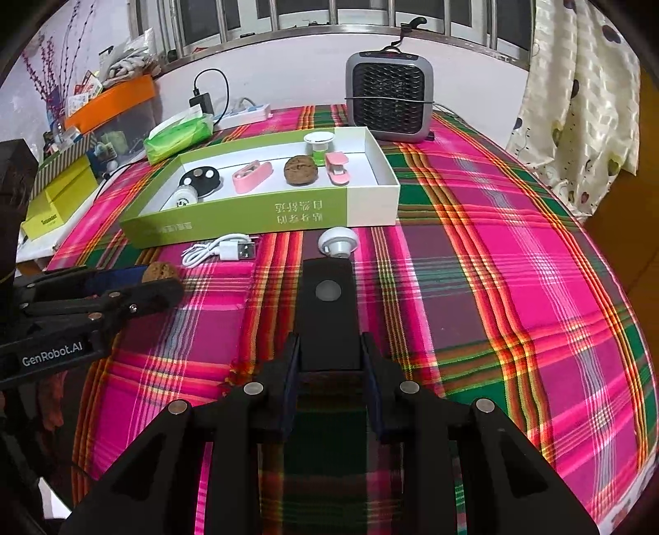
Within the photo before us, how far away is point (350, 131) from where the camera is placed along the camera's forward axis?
0.256 m

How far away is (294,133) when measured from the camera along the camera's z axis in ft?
0.838

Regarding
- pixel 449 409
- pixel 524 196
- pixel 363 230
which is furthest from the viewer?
pixel 524 196

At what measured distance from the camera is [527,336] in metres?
0.118

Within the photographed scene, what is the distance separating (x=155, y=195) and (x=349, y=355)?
259 mm

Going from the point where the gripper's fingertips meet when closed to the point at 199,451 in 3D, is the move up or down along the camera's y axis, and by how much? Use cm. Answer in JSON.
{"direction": "down", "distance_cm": 1.9}

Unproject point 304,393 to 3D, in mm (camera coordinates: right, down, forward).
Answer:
(-11, 56, 113)

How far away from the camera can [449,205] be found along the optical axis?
0.206 metres

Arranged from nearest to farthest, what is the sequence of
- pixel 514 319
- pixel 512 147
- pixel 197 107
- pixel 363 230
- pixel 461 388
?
pixel 461 388 → pixel 514 319 → pixel 363 230 → pixel 197 107 → pixel 512 147

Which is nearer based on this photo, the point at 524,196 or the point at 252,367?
the point at 252,367

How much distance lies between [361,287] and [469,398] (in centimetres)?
9.0

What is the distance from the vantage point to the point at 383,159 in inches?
7.71

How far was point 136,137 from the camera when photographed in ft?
1.488

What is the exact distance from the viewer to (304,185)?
9.08 inches

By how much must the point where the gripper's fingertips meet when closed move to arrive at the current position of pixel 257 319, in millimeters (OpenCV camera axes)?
(-42, -12, 13)

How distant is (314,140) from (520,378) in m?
0.268

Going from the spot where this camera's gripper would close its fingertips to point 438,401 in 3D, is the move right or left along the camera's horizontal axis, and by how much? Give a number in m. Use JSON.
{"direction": "right", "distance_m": 0.033}

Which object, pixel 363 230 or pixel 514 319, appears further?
pixel 363 230

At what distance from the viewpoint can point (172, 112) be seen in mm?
516

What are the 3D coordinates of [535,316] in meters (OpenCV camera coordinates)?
(0.138, 0.027, 0.126)

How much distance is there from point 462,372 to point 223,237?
173 mm

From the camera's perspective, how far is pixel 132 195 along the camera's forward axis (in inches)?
11.15

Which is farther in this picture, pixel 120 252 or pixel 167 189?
pixel 167 189

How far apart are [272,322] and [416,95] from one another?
311 millimetres

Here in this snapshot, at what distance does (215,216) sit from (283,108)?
1.743 feet

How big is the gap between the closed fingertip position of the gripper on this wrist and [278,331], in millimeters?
30

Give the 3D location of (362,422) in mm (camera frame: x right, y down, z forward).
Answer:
(16, 67, 101)
